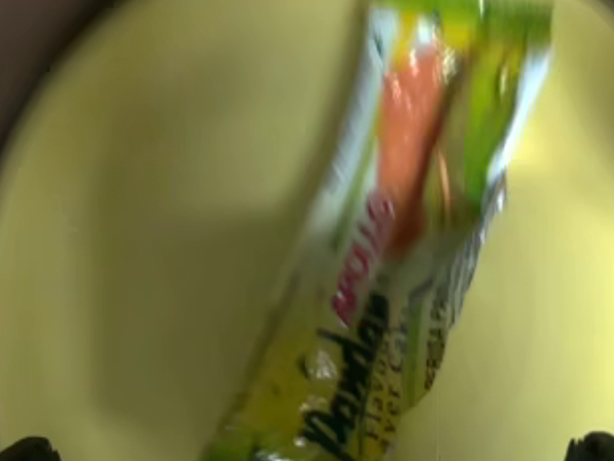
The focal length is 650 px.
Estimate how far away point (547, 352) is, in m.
0.154
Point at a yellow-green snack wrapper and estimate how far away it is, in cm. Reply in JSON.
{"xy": [453, 62], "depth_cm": 16.0}
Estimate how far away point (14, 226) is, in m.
0.178
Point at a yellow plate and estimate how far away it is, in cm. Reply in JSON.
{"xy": [170, 150], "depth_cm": 18.6}
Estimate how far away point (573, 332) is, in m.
0.153
